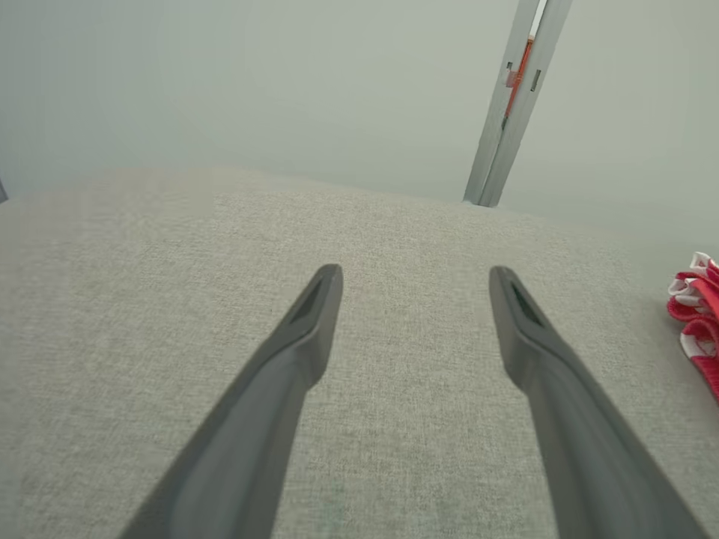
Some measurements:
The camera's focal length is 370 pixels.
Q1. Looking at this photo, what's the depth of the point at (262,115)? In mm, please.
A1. around 675 mm

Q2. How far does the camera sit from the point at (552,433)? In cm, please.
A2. around 6.5 cm

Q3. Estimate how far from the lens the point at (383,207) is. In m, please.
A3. around 0.381 m

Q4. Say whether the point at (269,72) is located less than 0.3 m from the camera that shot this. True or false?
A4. false

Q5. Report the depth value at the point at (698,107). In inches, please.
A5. around 22.4 in

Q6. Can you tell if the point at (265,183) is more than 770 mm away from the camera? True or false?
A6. false

